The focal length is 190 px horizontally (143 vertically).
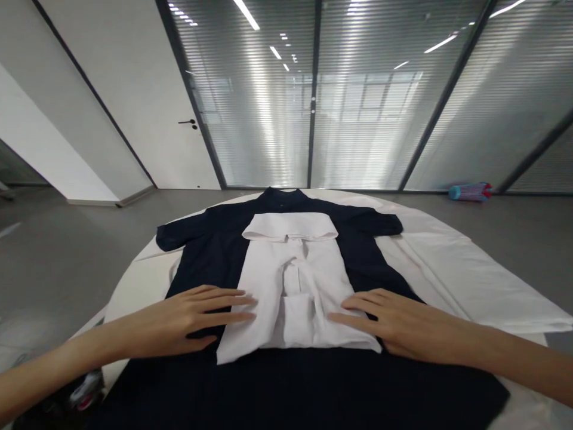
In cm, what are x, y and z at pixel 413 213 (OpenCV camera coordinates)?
(38.5, -0.8, 56.5)

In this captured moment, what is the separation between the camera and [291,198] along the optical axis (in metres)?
0.66

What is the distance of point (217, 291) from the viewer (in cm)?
28.9

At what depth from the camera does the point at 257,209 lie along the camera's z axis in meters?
0.61

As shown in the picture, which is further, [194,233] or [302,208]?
[302,208]

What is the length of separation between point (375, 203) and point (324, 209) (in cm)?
16.9

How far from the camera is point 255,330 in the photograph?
0.25 meters

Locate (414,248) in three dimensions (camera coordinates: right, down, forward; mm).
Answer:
(272, 95, 395)

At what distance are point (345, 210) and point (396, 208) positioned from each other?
0.534 feet

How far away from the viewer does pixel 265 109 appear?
348.8 centimetres

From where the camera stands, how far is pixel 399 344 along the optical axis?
0.721 feet

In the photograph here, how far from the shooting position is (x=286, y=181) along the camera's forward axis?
5716 millimetres

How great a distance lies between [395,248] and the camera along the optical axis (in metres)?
0.42

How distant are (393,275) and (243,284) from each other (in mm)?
280

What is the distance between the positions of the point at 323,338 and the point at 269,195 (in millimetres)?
537

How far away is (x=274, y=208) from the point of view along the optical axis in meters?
0.61

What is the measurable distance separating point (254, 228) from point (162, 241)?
9.61 inches

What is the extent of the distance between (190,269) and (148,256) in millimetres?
132

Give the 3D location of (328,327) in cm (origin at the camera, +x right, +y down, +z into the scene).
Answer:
(5.9, 20.8, 26.4)
